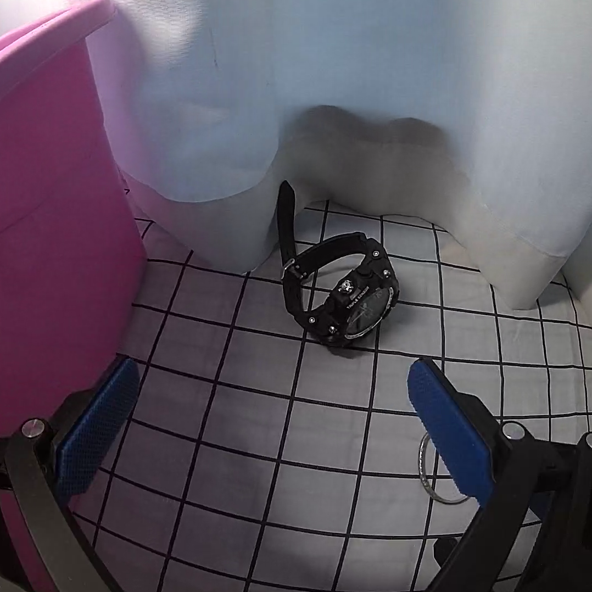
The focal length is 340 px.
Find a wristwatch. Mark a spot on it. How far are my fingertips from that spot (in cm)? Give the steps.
Where the fingertips would meet: at (276, 352), depth ≈ 13.1 cm
Wristwatch: at (340, 296), depth ≈ 17.0 cm
Ahead = object depth - fingertip depth = 17.0 - 13.1 = 3.9 cm
Right of the fingertips ≈ 3.3 cm
Down from the fingertips ≈ -1.9 cm
Straight-line distance = sqrt(ahead^2 + right^2 + down^2) = sqrt(3.9^2 + 3.3^2 + (-1.9)^2) = 5.5 cm
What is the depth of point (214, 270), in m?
0.24
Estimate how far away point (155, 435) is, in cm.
17.4
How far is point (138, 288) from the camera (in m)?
0.23
